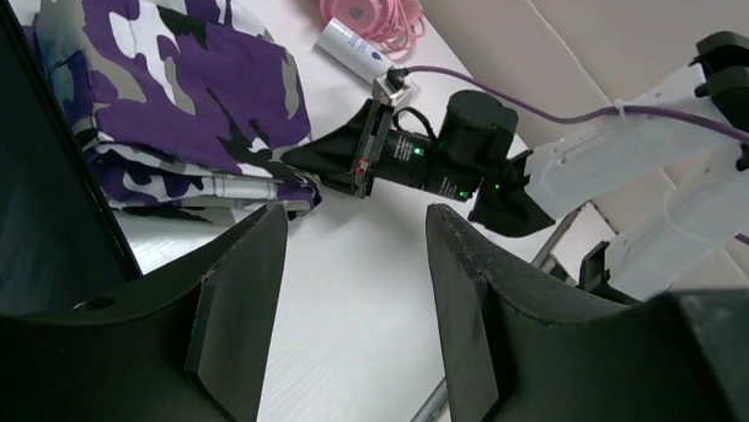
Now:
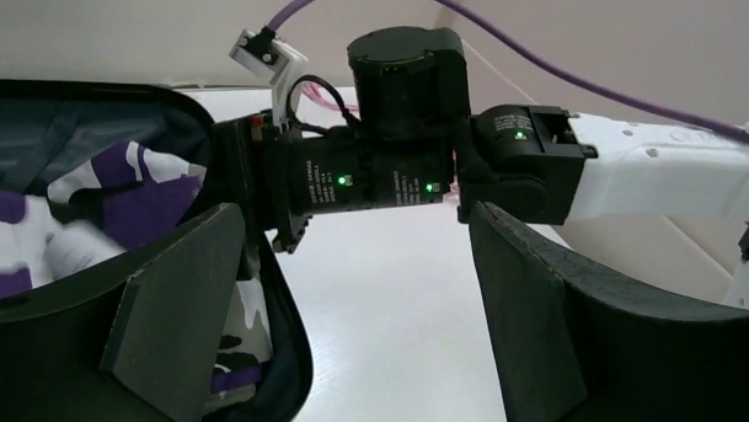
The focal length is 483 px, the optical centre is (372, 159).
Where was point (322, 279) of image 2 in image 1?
hidden
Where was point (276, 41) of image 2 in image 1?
moved
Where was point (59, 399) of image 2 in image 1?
on the gripper
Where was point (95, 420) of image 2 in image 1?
on the gripper
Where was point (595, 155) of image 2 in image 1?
moved
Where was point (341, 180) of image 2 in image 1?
moved
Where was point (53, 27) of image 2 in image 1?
out of view
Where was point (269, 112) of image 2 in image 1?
moved
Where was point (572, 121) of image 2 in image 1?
moved
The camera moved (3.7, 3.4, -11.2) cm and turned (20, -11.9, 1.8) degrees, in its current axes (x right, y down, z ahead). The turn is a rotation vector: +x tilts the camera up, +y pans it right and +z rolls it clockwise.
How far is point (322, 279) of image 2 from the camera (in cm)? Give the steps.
Same point in image 1: hidden, so can't triangulate
Estimated depth ≈ 59.9 cm
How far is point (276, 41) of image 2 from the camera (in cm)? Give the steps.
Same point in image 1: it moved, so can't triangulate
Estimated depth ≈ 31.5 cm
